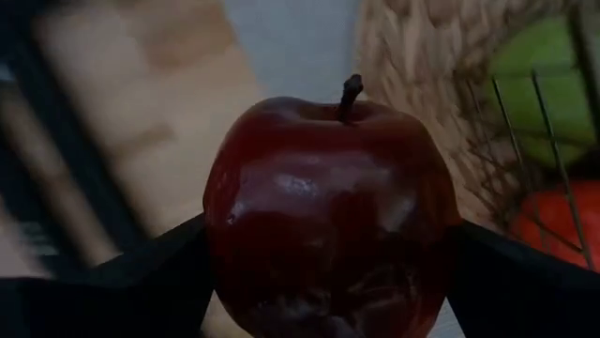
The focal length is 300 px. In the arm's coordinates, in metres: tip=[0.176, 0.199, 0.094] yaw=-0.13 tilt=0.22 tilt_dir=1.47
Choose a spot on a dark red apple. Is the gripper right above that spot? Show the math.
Dark red apple: at (330, 202)
Spot straight below the gripper: (330, 224)
Gap right in the image: about -0.003 m
Gap up in the image: about 0.017 m
Image right, in the arm's axes = (cos(yaw), sin(yaw)) = (cos(-0.13), sin(-0.13)) = (0.992, -0.130)
Image up, in the arm's axes = (-sin(yaw), cos(yaw)) = (0.130, 0.992)
Move = gap right * image right + gap up * image up = -0.003 * (0.992, -0.130) + 0.017 * (0.130, 0.992) = (-0.001, 0.017) m
Goal = tip + move = (0.176, 0.199) + (-0.001, 0.017) = (0.175, 0.216) m
Distance to move = sqrt((-0.001)^2 + 0.017^2) = 0.017 m
Lined up (within 0.02 m)? 0.017 < 0.02, so yes
